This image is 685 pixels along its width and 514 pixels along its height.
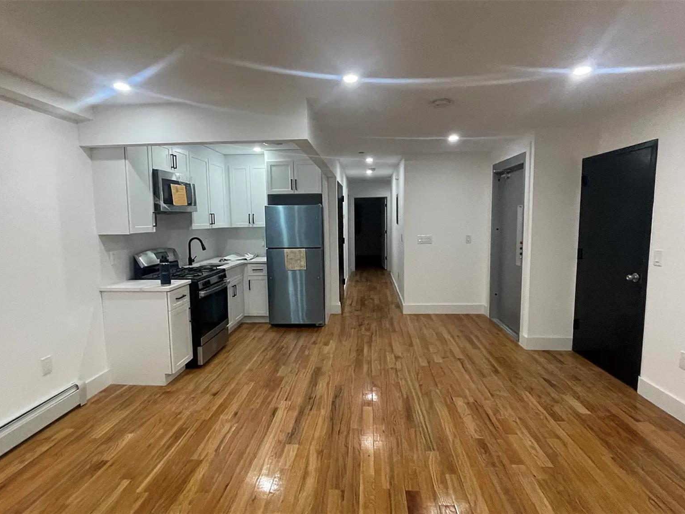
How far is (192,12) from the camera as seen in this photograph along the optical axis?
1.55 meters

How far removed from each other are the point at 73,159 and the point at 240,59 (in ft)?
6.11

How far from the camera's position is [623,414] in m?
2.56

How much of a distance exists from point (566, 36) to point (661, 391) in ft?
8.43

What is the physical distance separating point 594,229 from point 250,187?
4106mm

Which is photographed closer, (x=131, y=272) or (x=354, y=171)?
(x=131, y=272)

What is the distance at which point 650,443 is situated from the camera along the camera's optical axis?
7.34 feet

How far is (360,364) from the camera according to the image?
3.54 m

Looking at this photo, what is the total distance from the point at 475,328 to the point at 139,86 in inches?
168

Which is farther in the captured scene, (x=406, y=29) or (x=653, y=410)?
(x=653, y=410)

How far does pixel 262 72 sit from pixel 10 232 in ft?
6.30

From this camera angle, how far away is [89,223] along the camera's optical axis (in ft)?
9.96

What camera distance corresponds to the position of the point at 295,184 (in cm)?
477

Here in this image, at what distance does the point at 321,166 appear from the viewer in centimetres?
435

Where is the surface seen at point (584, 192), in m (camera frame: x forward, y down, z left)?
(3.54, -0.63, -2.37)

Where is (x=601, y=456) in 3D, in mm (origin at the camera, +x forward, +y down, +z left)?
(2121, 1173, -1521)

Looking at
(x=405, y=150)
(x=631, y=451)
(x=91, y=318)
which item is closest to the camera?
(x=631, y=451)

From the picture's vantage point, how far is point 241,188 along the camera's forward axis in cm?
511

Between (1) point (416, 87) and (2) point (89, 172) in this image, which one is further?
(2) point (89, 172)

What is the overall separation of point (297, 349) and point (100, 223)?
7.30ft

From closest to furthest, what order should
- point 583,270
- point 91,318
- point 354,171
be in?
1. point 91,318
2. point 583,270
3. point 354,171

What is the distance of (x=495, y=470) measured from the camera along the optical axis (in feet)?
6.61

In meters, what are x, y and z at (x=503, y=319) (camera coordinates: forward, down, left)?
(4.75, 0.82, -2.11)
